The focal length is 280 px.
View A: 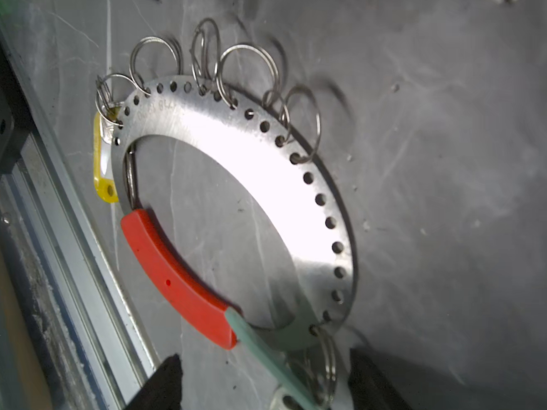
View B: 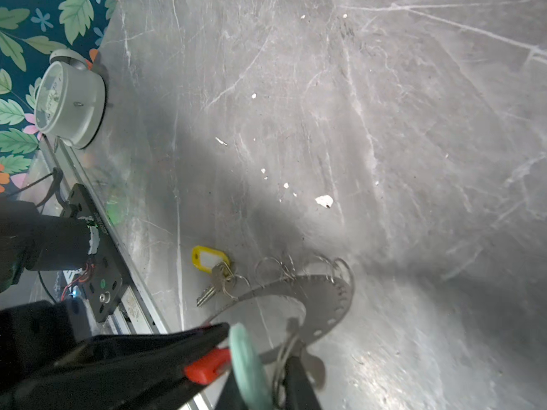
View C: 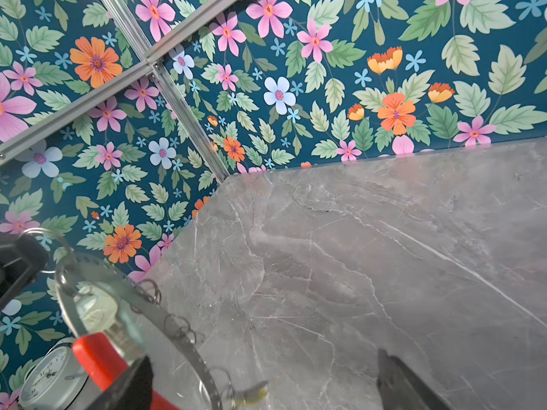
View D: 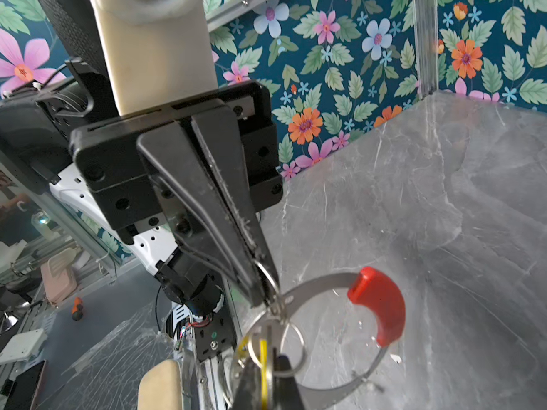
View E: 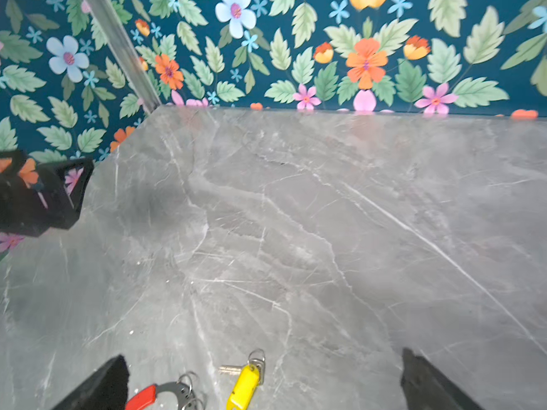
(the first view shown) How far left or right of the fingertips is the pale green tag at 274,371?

Maybe 4 mm to the right.

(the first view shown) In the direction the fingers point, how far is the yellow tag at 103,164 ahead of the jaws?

About 86 mm along the axis.

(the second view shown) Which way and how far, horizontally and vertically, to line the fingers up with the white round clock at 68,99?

You'd go 270 mm to the left and 41 mm up.

